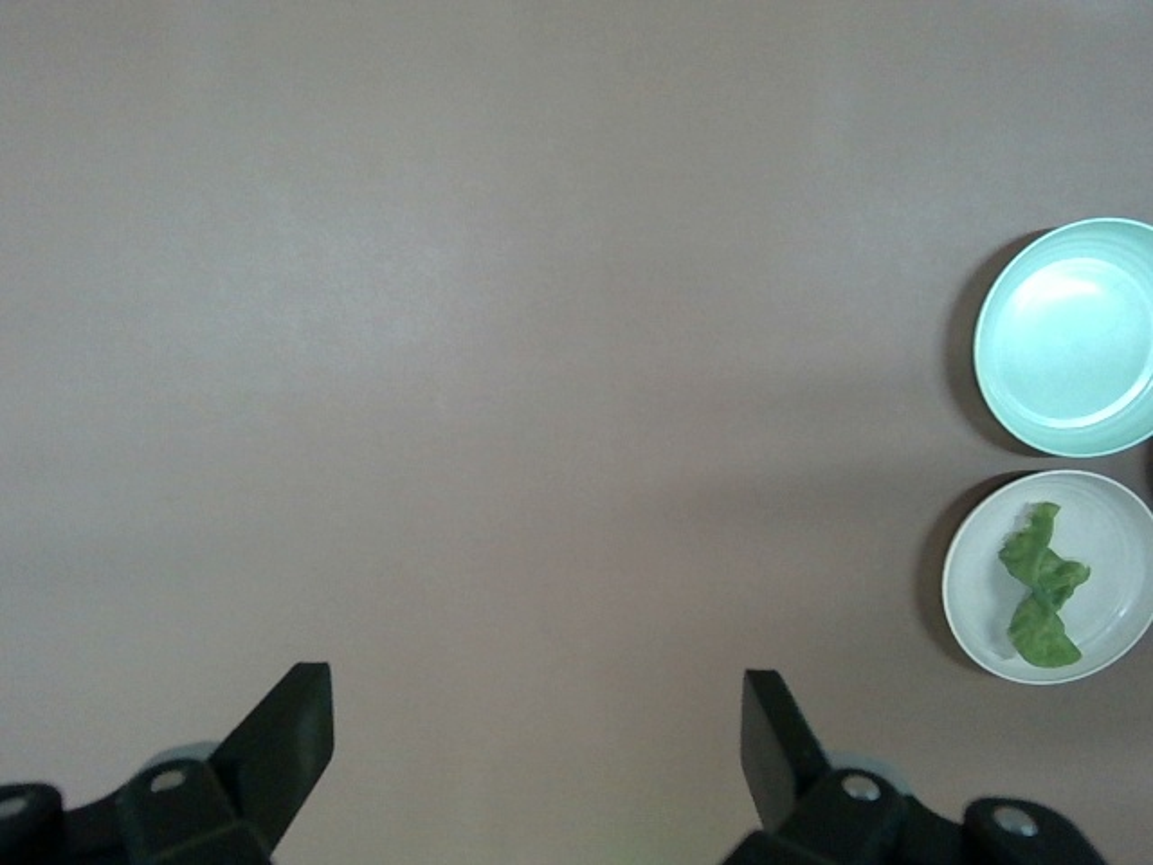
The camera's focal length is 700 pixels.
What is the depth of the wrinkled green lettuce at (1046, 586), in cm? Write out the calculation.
Real size ≈ 13.9 cm
Opposite edges: (1036, 506), (1057, 664)
Size in the image = √((1057 − 1036)² + (664 − 506)²) = 159 px
Distance from the camera = focal length × real size ÷ size in the image = 700 × 13.9 ÷ 159 = 61.2 cm
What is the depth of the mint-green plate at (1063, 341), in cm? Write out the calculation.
Real size ≈ 19.1 cm
Opposite edges: (1063, 227), (1063, 455)
Size in the image = 455 − 227 = 228 px
Distance from the camera = focal length × real size ÷ size in the image = 700 × 19.1 ÷ 228 = 58.6 cm
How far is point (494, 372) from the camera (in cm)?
60.6
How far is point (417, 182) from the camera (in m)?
0.581
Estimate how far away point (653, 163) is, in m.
0.579
